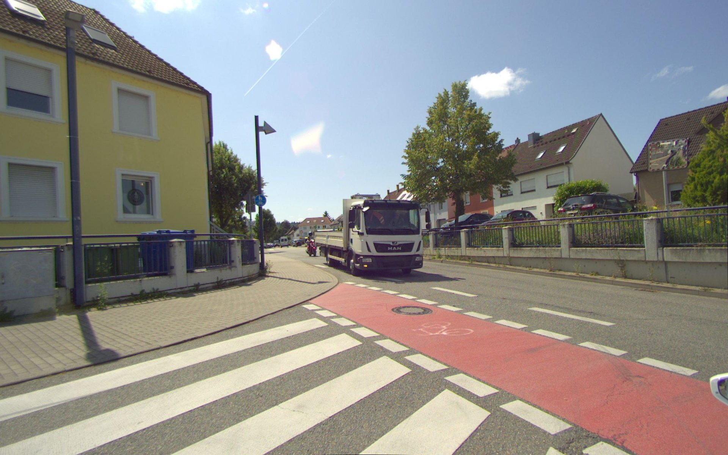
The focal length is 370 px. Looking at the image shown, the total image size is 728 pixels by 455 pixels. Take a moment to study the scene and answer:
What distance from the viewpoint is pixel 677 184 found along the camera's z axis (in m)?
27.2

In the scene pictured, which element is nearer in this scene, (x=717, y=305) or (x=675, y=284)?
(x=717, y=305)

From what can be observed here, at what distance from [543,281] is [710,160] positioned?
60.6ft

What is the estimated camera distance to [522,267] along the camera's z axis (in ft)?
45.1

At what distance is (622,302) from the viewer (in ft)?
25.7

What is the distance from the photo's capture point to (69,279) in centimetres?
738

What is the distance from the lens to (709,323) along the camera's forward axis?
6093mm

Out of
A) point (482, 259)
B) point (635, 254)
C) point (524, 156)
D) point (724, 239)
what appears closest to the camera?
point (724, 239)

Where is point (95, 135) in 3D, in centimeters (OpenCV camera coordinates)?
(-928, -310, 1277)

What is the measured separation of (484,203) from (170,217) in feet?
135

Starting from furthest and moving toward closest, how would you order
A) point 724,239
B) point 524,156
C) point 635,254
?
point 524,156, point 635,254, point 724,239

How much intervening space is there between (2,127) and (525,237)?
17.4 metres

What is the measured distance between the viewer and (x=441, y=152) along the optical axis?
19.5 meters

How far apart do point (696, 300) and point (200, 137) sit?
62.9ft

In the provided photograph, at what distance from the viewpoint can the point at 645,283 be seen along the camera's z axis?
1022 centimetres

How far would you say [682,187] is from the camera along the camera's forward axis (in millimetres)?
22385

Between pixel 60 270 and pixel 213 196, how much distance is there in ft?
121

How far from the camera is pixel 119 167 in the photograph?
13.3 metres

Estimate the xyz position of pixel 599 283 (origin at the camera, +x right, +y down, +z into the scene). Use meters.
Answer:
(6.58, 1.45, 10.55)

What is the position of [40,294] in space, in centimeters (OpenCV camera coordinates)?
(-590, 112, 676)

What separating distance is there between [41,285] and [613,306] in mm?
10792

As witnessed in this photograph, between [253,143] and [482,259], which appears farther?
[482,259]

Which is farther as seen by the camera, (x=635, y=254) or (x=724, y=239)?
(x=635, y=254)
